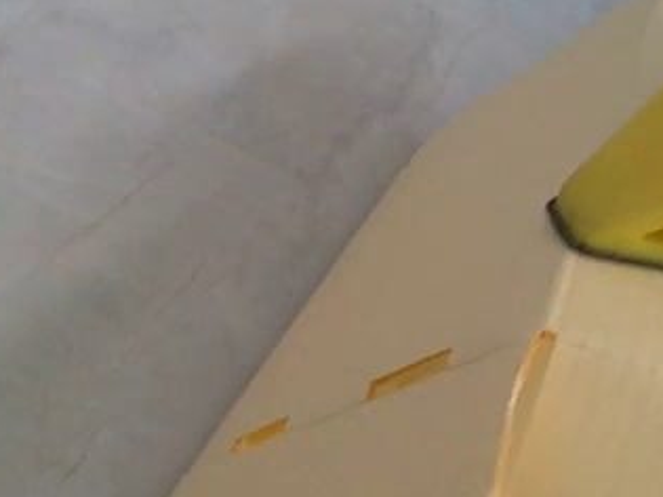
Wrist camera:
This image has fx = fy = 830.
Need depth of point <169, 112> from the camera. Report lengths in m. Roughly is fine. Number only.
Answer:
0.27
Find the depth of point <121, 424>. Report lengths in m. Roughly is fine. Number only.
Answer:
0.20
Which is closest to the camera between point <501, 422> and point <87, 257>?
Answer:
point <501, 422>
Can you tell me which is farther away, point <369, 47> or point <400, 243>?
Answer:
point <369, 47>
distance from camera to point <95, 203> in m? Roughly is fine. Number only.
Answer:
0.24
